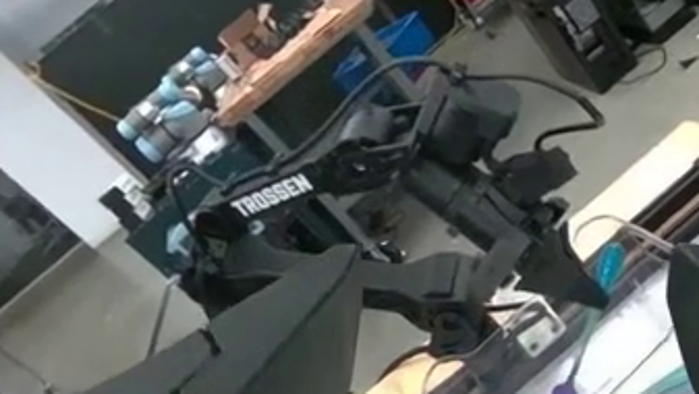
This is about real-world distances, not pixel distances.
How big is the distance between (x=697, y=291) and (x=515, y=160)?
18.87 inches

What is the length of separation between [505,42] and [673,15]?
116.3cm

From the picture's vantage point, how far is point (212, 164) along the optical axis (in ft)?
8.696

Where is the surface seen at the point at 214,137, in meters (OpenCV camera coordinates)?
(-0.506, -0.231, 2.669)

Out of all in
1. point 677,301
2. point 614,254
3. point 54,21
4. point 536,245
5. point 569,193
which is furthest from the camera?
point 54,21

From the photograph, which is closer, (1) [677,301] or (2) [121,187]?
(1) [677,301]

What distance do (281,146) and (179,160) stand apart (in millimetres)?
385

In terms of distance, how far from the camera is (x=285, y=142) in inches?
115.13

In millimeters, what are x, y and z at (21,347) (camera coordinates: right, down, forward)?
(-2287, 1053, 5185)

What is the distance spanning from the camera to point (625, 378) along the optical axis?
2.018ft

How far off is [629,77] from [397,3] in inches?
79.62

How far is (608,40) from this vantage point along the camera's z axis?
2.788 meters

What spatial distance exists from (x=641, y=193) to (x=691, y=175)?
0.069m

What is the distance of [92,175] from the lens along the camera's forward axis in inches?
193.35

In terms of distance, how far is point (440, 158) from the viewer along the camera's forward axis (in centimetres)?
56.9

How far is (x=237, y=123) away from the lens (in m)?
2.668

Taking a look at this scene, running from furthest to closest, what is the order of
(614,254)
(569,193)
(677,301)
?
(569,193) → (614,254) → (677,301)

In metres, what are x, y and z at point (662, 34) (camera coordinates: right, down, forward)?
(1.410, -0.732, 2.814)

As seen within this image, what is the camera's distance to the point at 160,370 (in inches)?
2.72

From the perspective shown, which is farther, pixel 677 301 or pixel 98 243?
pixel 98 243

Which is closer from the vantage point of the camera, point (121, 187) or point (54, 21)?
point (121, 187)

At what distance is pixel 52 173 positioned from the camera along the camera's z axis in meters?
4.872

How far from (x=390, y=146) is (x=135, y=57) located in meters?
4.117
